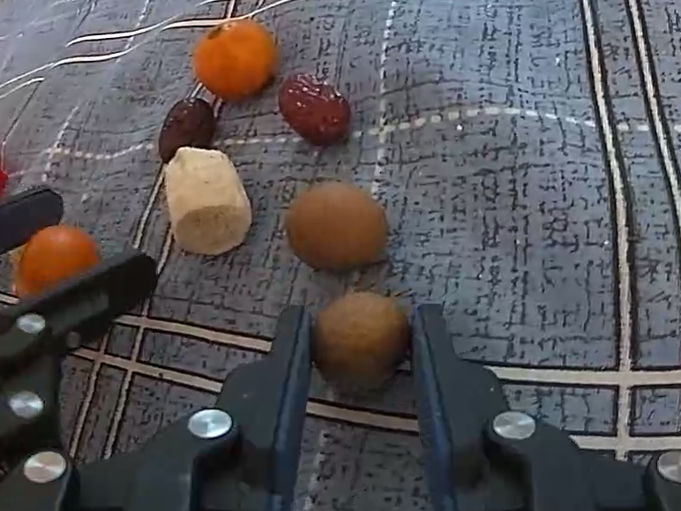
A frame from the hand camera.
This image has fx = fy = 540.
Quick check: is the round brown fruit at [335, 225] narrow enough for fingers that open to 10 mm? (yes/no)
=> No
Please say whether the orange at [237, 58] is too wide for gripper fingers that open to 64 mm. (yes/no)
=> No
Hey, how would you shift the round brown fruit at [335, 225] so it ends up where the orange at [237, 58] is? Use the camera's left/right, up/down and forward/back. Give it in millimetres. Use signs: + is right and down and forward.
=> -37, -55, 53
